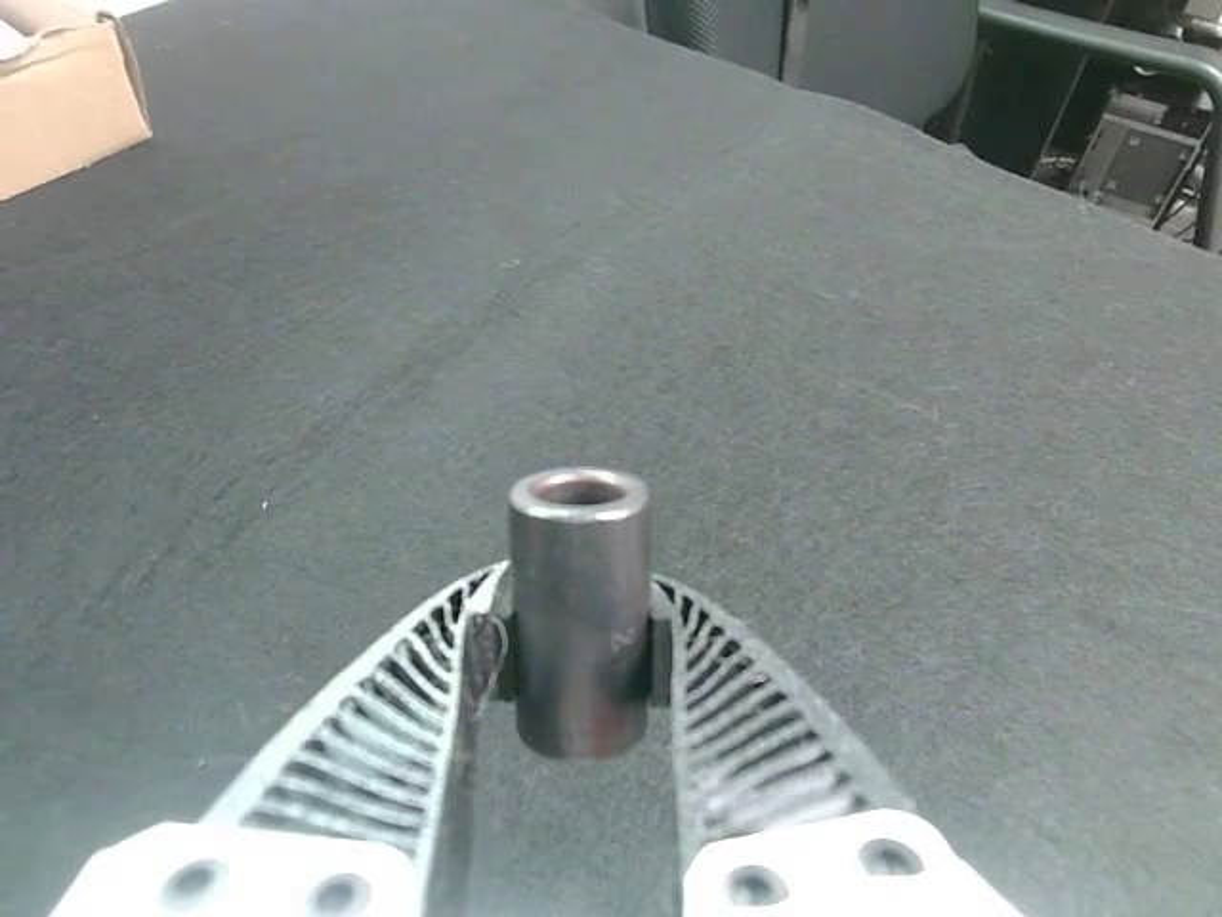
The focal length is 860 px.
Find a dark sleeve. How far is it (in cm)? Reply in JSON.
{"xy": [577, 595], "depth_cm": 11.5}
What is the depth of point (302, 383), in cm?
28.5
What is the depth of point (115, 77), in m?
0.347
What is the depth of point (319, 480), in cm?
25.9
